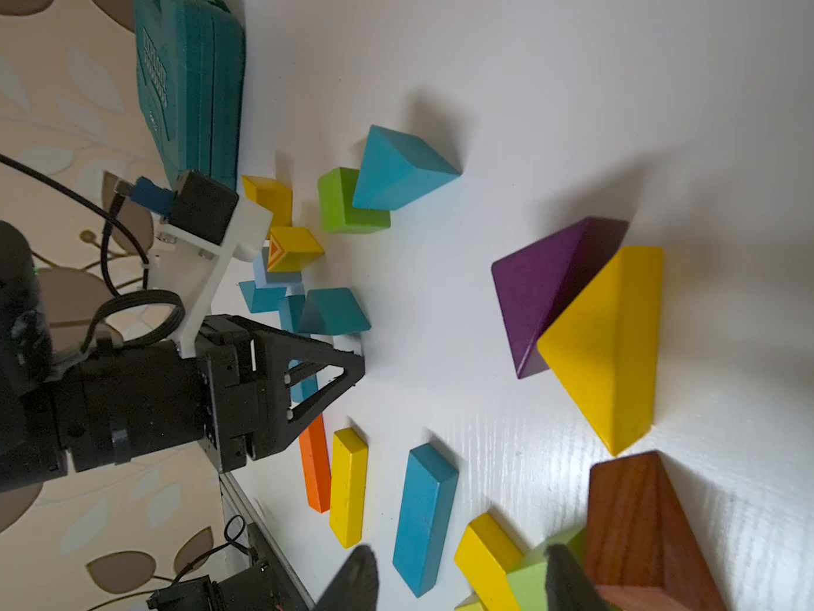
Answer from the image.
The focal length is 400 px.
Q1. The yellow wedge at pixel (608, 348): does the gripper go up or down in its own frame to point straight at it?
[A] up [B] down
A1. A

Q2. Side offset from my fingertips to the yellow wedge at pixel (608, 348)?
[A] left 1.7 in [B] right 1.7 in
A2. B

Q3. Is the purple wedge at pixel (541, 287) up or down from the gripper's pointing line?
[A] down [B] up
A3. B

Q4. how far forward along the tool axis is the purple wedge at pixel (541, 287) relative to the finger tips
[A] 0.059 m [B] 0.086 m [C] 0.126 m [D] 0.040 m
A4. A

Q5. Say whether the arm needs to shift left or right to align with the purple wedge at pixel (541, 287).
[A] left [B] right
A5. B

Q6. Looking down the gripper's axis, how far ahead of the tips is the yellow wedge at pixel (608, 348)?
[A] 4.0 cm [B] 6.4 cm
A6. A

